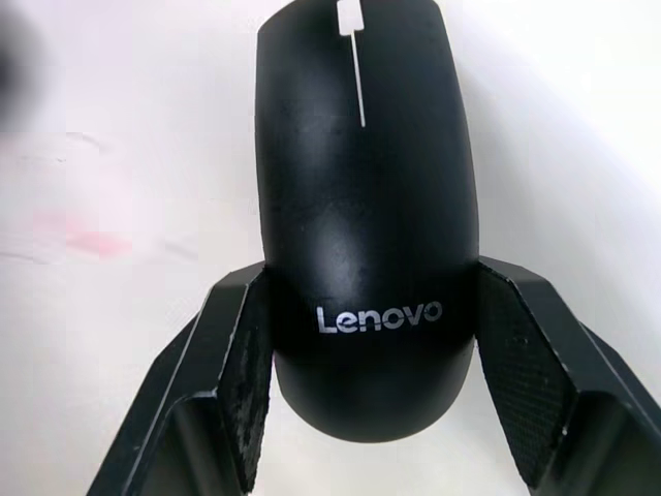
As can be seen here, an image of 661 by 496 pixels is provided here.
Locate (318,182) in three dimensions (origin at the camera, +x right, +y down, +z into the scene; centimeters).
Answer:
(-0.3, -1.3, 8.6)

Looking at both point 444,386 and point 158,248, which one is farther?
point 158,248

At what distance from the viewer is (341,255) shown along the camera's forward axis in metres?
0.082

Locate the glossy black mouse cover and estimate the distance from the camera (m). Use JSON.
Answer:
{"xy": [360, 156], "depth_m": 0.085}

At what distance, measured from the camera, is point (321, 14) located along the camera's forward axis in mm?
89

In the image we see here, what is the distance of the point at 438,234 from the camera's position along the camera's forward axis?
85 millimetres

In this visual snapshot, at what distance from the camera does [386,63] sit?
0.088 meters

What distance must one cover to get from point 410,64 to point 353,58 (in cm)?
1.3

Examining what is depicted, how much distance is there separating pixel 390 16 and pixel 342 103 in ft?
0.079

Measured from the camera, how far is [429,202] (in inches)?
3.36

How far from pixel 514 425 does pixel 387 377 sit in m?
0.024

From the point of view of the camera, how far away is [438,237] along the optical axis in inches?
3.33

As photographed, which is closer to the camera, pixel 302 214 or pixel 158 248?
pixel 302 214

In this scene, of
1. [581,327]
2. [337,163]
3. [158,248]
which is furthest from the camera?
[158,248]

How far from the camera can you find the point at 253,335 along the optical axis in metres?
0.074

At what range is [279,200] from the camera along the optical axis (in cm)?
9.0

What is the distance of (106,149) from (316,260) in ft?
0.460

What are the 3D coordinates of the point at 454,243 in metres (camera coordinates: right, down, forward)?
(0.026, 0.000, 0.086)
